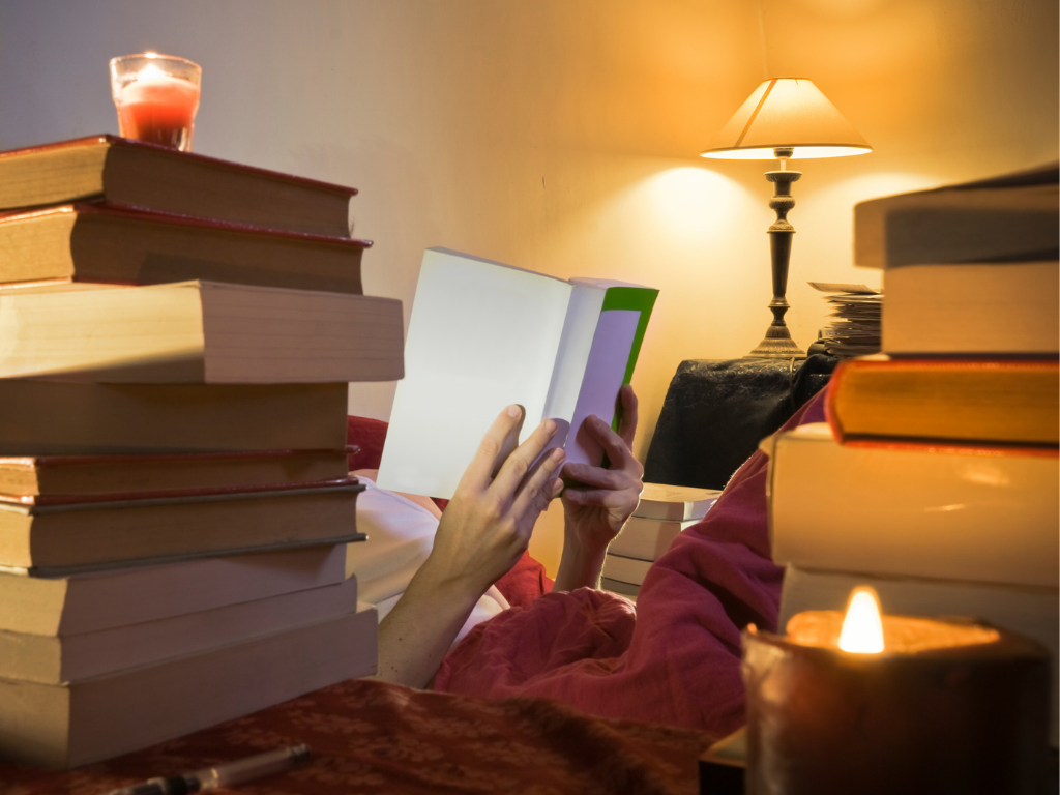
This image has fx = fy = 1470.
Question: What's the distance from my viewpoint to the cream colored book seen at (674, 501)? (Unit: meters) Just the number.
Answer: 2.11

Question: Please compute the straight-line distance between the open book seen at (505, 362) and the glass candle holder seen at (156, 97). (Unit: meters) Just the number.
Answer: 0.41

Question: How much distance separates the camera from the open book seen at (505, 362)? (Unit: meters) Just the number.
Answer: 1.34

